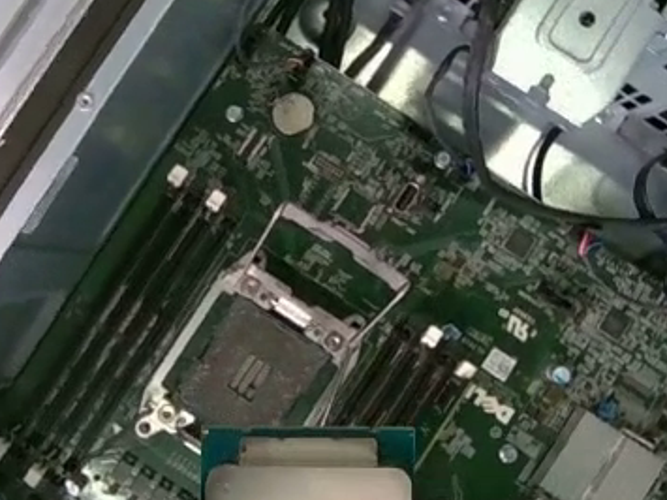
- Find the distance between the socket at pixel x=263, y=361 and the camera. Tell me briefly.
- Approximately 34.7 cm.
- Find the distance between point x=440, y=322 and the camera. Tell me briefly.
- Approximately 35.7 cm.
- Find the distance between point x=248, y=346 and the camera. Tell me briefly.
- Approximately 34.6 cm.
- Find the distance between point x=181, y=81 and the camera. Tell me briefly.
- Approximately 30.1 cm.
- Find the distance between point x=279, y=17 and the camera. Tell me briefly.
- Approximately 36.9 cm.
